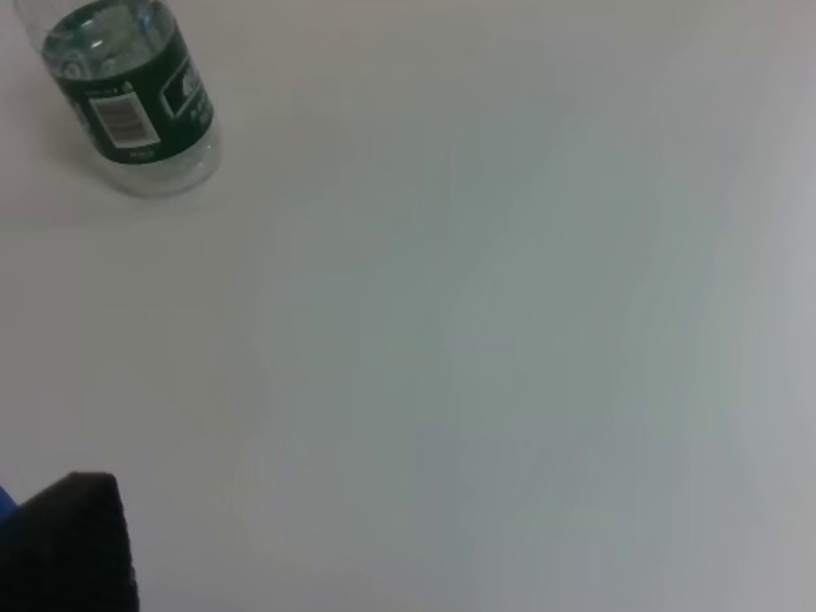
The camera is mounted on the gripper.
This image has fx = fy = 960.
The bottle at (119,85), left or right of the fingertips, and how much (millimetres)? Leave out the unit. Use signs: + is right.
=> -166
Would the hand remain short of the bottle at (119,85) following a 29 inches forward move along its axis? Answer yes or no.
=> No.
